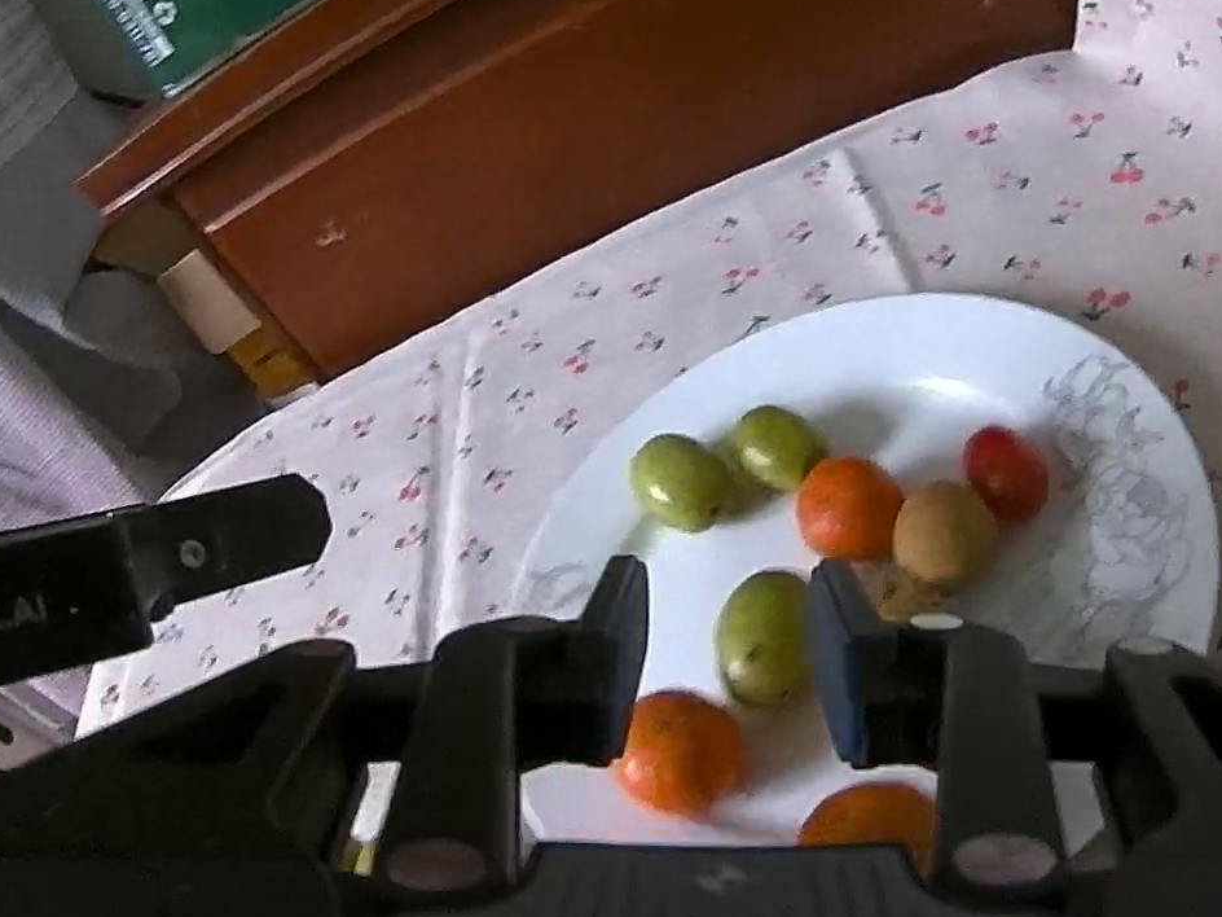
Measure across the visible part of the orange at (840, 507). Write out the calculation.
True size ~ 2.7 cm
Opposite edges: (797, 500), (895, 516)
Size in the image = sqrt((895 - 797)**2 + (516 - 500)**2) = 99 px
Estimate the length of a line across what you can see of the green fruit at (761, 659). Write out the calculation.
True size ~ 3.4 cm
Opposite edges: (759, 573), (763, 708)
Size in the image = sqrt((763 - 759)**2 + (708 - 573)**2) = 135 px
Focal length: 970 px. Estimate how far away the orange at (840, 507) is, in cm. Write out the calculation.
Distance = focal length * true size / size in the image = 970 * 2.7 / 99 = 26.5 cm
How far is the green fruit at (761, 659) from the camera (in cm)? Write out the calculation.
Distance = focal length * true size / size in the image = 970 * 3.4 / 135 = 24.4 cm
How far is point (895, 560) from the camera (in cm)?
24.4
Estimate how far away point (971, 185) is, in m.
0.356
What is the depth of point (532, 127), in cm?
40.2
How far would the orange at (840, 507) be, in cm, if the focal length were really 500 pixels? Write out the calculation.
Distance = focal length * true size / size in the image = 500 * 2.7 / 99 = 13.6 cm
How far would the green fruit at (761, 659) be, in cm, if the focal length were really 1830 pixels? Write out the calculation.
Distance = focal length * true size / size in the image = 1830 * 3.4 / 135 = 46.1 cm
